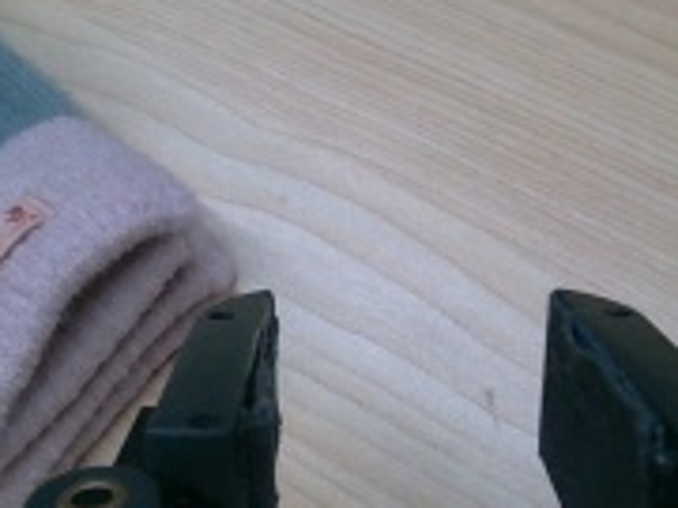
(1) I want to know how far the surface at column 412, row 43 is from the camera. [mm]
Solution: 248
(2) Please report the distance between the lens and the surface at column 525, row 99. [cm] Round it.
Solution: 23
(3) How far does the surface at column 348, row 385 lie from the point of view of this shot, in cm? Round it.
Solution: 19
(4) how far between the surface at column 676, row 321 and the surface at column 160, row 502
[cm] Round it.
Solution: 16
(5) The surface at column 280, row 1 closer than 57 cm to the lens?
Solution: Yes
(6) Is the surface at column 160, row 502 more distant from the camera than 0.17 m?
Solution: No
